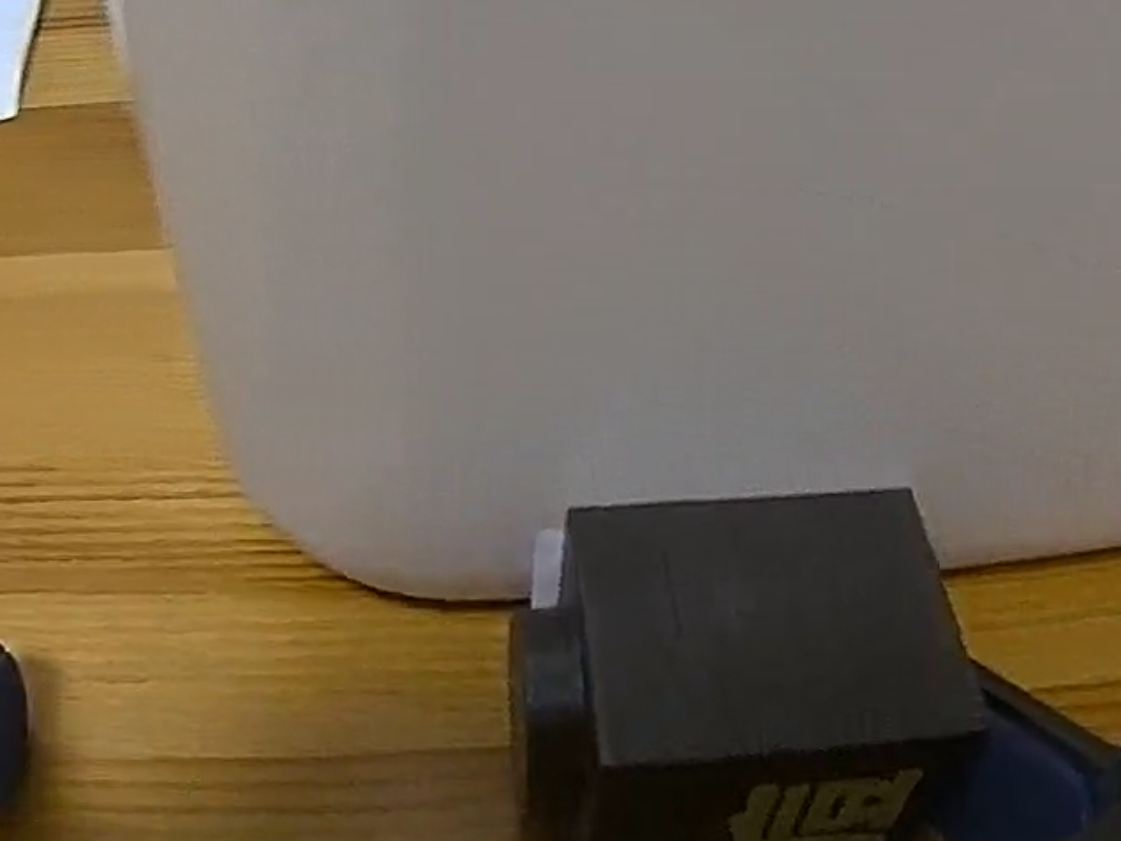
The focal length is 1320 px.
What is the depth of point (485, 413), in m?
0.131
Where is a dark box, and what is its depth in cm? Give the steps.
Pixel: (739, 695)
Edge pixels: (513, 709), (972, 668)
Size in pixels = sqrt((972 - 513)**2 + (709 - 668)**2) = 461 px
True size ~ 4.6 cm
Distance from the camera = focal length * true size / size in pixels = 1320 * 4.6 / 461 = 13.2 cm
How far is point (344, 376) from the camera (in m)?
0.131
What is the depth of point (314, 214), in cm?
11.6
